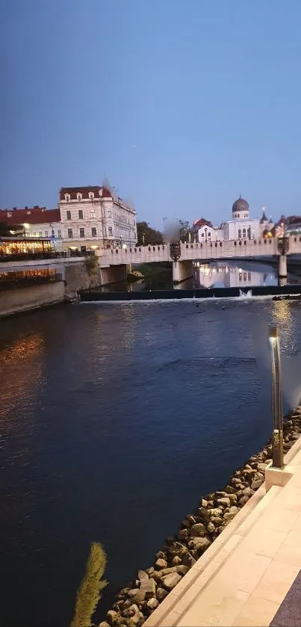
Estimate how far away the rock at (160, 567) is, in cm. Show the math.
Opposite edges: (162, 558), (159, 578)
Physical span ≈ 35.4 cm
Span in the image = √((162 − 159)² + (578 − 558)²) = 20 px
Focal length ≈ 450 px
Depth = focal length × physical span ÷ span in the image = 450 × 35.4 ÷ 20 = 796.5 cm
